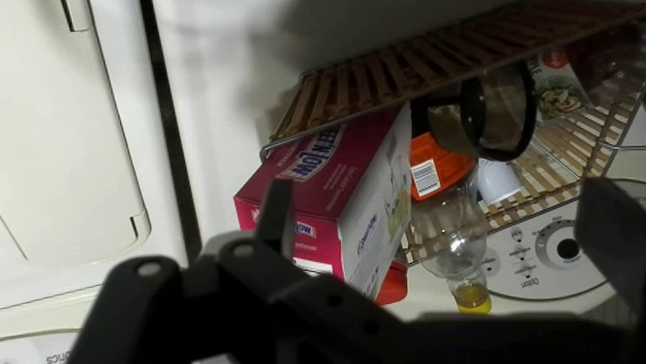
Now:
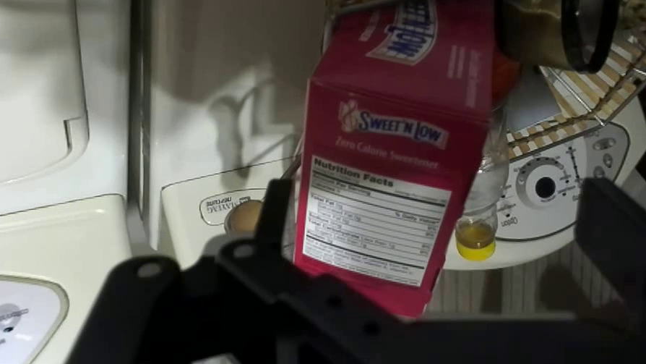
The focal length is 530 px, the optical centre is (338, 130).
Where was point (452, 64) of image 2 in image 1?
[331, 179]
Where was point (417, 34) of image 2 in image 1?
[317, 157]
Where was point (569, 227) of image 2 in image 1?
[604, 281]
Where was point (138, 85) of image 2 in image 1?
[184, 193]
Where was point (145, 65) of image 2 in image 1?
[183, 174]
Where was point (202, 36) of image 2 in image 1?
[218, 151]
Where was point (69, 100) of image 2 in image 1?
[131, 203]
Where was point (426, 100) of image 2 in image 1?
[299, 208]
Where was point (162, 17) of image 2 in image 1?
[187, 143]
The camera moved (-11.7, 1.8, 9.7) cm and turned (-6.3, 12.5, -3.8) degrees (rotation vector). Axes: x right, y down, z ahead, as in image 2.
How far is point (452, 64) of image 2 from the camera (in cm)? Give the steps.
Match in image 1: (331, 179)
Lens distortion: small
Corrected for the turn = (331, 179) rotated by (6.3, -12.5, 3.8) degrees = (212, 116)
Disparity in x = 212 - 452 = -240 px
Pixels from centre = 212 - 338 = -126 px
Depth = (focal length * move right - pixels from centre * move ahead) / disparity = (530 * (-11.7) - (-126) * 9.7) / (-240) = (-6201 - (-1222.2)) / (-240) = -4978.8 / (-240) = 20.7 cm
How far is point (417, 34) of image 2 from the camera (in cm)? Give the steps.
Match in image 1: (317, 157)
Lens distortion: small
Corrected for the turn = (317, 157) rotated by (6.3, -12.5, 3.8) degrees = (198, 93)
Disparity in x = 198 - 417 = -219 px
Pixels from centre = 198 - 338 = -140 px
Depth = (focal length * move right - pixels from centre * move ahead) / disparity = (530 * (-11.7) - (-140) * 9.7) / (-219) = (-6201 - (-1358)) / (-219) = -4843 / (-219) = 22.1 cm
